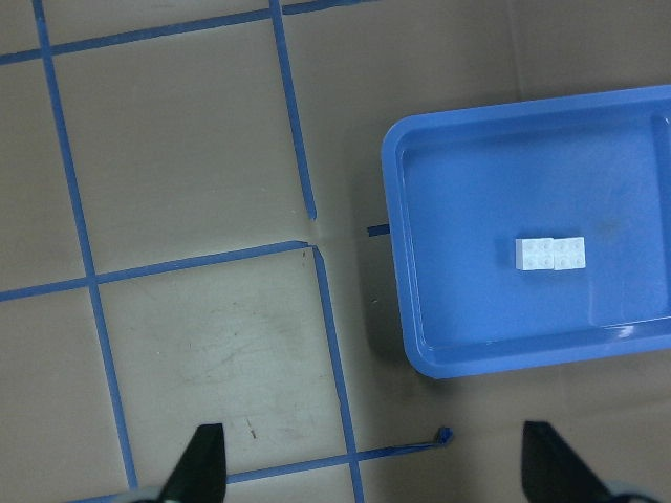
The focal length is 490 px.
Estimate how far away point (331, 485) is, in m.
0.53
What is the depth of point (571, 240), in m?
0.50
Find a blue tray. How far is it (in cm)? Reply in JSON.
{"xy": [478, 178], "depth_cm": 51.1}
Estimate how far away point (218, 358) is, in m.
0.52
